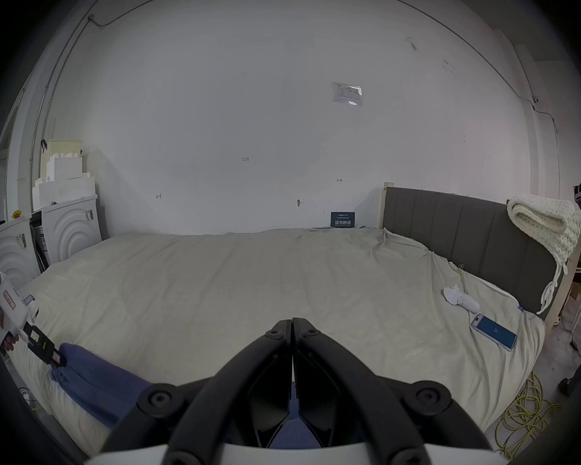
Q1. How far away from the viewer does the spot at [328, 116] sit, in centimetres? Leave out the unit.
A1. 107.5

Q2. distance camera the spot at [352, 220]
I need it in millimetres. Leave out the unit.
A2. 1268

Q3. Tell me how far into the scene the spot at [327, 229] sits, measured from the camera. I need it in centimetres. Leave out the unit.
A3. 115.6

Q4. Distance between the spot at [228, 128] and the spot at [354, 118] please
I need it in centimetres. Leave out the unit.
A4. 82.4

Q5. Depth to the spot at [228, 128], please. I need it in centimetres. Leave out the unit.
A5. 104.1

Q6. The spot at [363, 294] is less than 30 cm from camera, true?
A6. no

